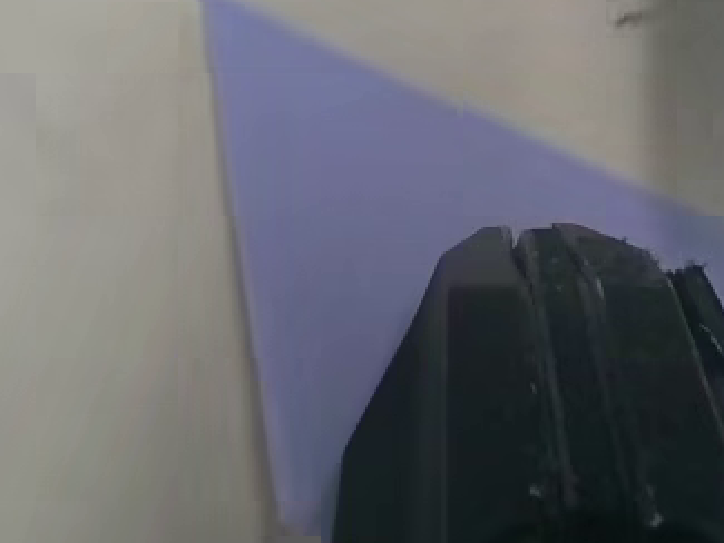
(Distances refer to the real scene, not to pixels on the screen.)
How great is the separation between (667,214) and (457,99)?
0.036 m

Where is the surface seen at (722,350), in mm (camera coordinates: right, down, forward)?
(29, 6, 69)

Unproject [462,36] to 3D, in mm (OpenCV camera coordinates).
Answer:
(16, -38, 139)

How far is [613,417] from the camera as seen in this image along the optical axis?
0.061 meters

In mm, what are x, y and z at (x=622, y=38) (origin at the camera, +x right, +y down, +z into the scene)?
(43, -38, 139)

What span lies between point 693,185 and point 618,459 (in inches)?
3.02

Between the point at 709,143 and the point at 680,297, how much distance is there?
2.55 inches

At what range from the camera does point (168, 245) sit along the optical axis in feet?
0.386

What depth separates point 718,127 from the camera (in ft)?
0.424

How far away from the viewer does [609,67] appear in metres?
0.136

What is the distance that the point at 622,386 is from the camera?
0.063 meters

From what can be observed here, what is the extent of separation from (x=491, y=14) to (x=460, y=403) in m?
0.095

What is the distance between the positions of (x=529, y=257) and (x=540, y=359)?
0.013m

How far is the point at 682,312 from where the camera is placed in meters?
0.070

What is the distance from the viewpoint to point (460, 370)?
6.5 cm

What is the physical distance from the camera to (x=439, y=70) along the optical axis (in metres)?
0.135

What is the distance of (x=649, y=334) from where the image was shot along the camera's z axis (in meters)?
0.067
